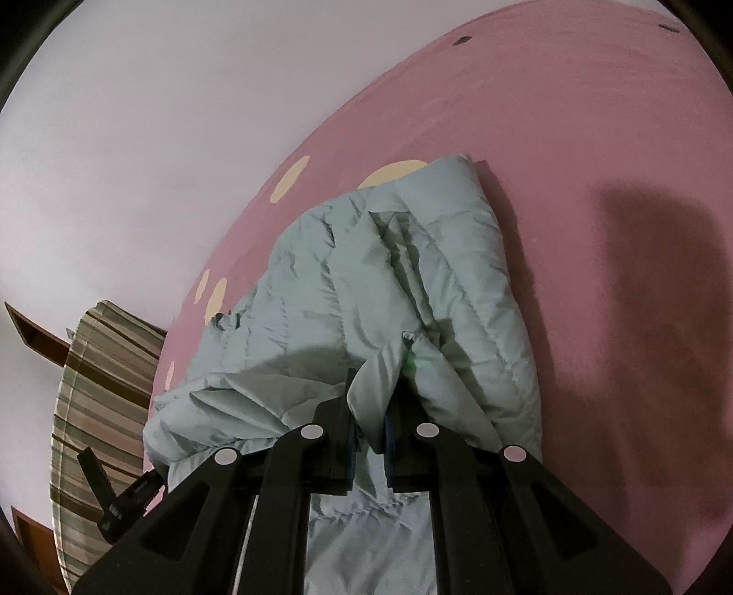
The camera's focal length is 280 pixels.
How far is the spot at pixel [429, 434] from where the picture was taken?
0.076 metres

the spot at pixel [235, 279] or the spot at pixel [336, 359] nearer to camera
The spot at pixel [336, 359]

Straight-line distance, the spot at pixel [235, 279] to the spot at pixel [296, 160]?
0.252 metres

Which is the more faraway one, the spot at pixel [296, 160] or the spot at pixel [189, 202]?
The spot at pixel [189, 202]

